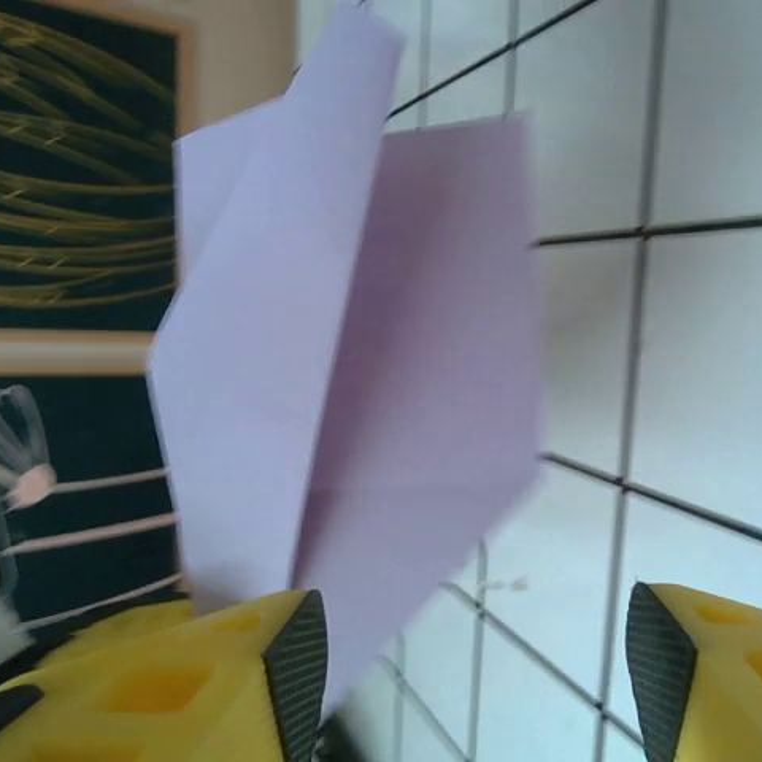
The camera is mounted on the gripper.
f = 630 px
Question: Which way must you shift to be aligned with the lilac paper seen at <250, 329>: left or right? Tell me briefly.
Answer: Left for the lilac paper seen at <250, 329>.

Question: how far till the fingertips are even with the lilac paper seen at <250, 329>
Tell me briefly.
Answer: Around 7cm to go.

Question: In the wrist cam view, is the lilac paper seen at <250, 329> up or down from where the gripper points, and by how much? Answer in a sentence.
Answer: Shift 2cm up to line up.

